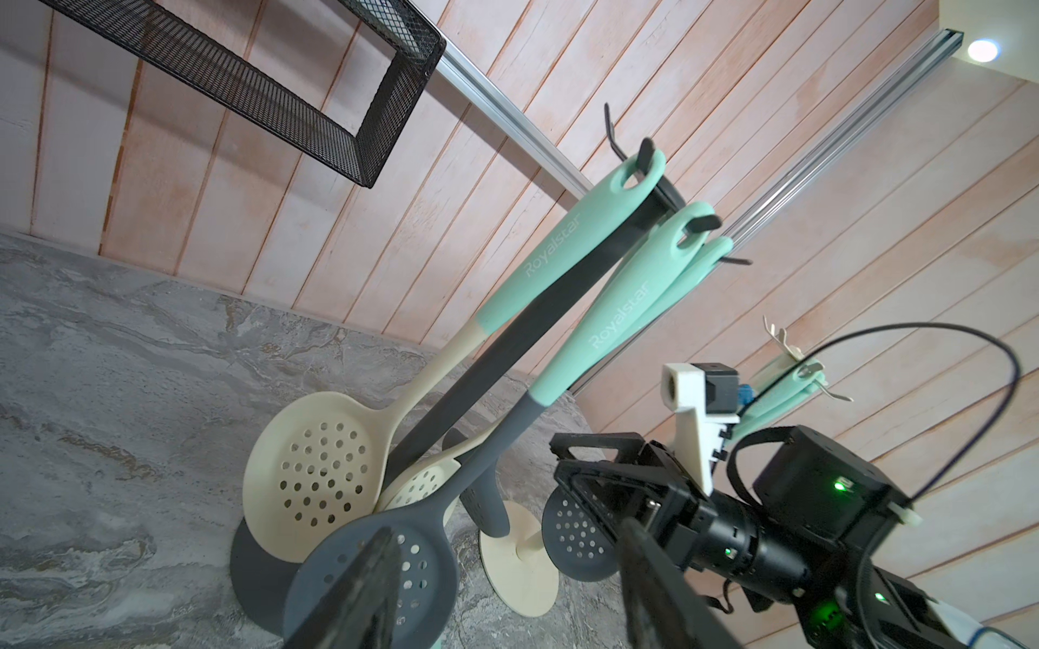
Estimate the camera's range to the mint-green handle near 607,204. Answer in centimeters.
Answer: About 15.7cm.
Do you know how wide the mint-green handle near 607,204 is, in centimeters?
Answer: 1.9cm, roughly.
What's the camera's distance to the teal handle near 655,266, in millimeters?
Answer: Looks like 153mm.
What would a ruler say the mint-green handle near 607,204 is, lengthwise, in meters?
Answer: Probably 0.115m.
